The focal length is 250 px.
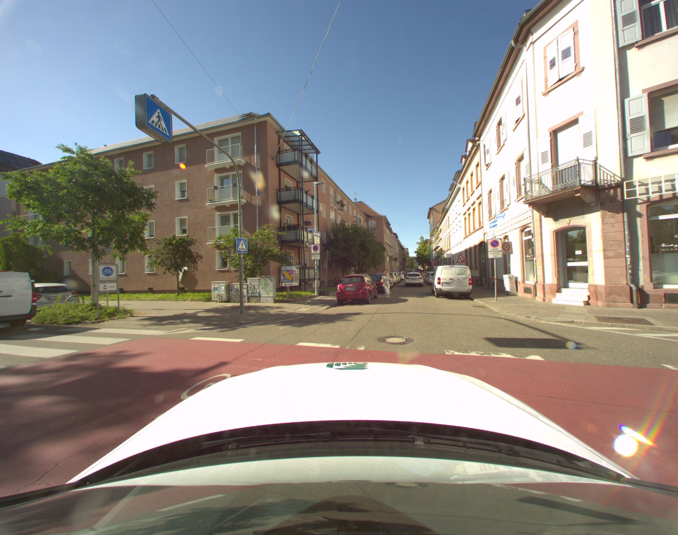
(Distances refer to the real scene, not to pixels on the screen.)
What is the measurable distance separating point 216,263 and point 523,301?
18898mm

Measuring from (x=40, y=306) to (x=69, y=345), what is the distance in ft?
13.2

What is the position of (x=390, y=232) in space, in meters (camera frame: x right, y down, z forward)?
(12.34, -8.59, 66.61)

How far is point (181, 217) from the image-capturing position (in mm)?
19520

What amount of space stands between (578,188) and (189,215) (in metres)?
22.5

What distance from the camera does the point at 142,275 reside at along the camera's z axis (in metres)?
20.6

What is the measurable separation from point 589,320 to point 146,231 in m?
18.6

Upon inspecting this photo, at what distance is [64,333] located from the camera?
7755 mm

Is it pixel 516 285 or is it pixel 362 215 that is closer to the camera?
pixel 516 285

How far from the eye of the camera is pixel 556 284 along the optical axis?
34.6 feet

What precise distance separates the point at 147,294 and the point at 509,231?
1044 inches

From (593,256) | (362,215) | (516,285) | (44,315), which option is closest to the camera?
(44,315)

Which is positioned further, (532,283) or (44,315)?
(532,283)

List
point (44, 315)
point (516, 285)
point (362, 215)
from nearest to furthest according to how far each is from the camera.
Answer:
1. point (44, 315)
2. point (516, 285)
3. point (362, 215)

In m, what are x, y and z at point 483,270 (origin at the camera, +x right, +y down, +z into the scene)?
(12.20, 0.37, 22.18)

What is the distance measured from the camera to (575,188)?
8915mm

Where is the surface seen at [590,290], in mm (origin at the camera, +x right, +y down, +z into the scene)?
(9131, 878, 9395)

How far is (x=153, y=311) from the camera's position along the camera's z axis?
38.2 feet

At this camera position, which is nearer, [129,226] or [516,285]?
[129,226]

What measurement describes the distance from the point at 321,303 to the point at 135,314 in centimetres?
832

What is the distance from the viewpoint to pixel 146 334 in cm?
718

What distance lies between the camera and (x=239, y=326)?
312 inches

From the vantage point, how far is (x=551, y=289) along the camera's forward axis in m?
10.7
